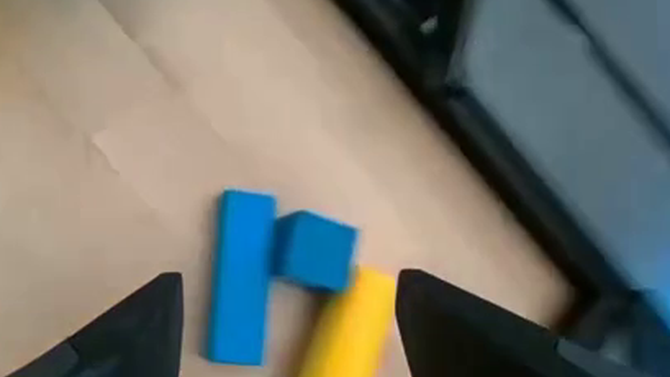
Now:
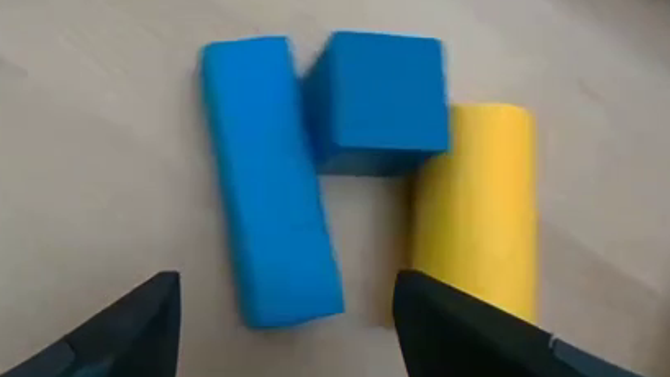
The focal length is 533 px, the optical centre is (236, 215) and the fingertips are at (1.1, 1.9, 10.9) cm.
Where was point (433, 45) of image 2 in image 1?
[352, 233]
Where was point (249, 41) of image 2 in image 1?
[253, 195]
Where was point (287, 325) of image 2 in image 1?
[229, 363]
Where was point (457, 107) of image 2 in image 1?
[357, 268]
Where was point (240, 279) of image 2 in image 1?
[210, 328]
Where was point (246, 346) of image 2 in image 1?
[202, 371]
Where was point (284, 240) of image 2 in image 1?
[240, 314]
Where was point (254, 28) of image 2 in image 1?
[258, 181]
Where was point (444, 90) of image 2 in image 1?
[351, 258]
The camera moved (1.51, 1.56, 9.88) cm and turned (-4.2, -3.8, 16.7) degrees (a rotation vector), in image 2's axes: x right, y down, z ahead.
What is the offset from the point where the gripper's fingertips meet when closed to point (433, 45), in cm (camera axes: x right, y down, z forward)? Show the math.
Match in image 1: (352, 233)
Lens distortion: small
Without the rotation = (352, 233) rotated by (4.2, 3.8, -16.7) degrees = (384, 154)
Disparity in y = 154 − 45 = 109 px
Pixels from centre = 154 − 215 = -61 px
Depth = (focal length × move down − pixels from centre × move ahead) ÷ disparity = (533 × 1.56 − (-61) × 9.88) ÷ 109 = (831.48 − (-602.68)) ÷ 109 = 1434.16 ÷ 109 = 13.2 cm
Right of the camera = (x − centre x) × depth ÷ focal length = (433 − 236) × 13.2 ÷ 533 = 4.9 cm
Down from the camera = (y − centre y) × depth ÷ focal length = (45 − 215) × 13.2 ÷ 533 = -4.2 cm
From the fingertips = (right, down, depth) − fingertips = (4.9, -4.2, 13.2) − (1.1, 1.9, 10.9) = (3.8, -6.1, 2.3) cm
Between the fingers? no
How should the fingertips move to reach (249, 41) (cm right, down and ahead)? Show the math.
Match in image 1: (253, 195)
Lens distortion: small
Without the rotation = (253, 195) rotated by (4.2, 3.8, -16.7) degrees = (276, 147)
Disparity in y = 147 − 41 = 106 px
Pixels from centre = 147 − 215 = -68 px
Depth = (focal length × move down − pixels from centre × move ahead) ÷ disparity = (533 × 1.56 − (-68) × 9.88) ÷ 106 = (831.48 − (-671.84)) ÷ 106 = 1503.32 ÷ 106 = 14.2 cm
Right of the camera = (x − centre x) × depth ÷ focal length = (249 − 236) × 14.2 ÷ 533 = 0.3 cm
Down from the camera = (y − centre y) × depth ÷ focal length = (41 − 215) × 14.2 ÷ 533 = -4.6 cm
From the fingertips = (right, down, depth) − fingertips = (0.3, -4.6, 14.2) − (1.1, 1.9, 10.9) = (-0.8, -6.5, 3.3) cm
Between the fingers? no
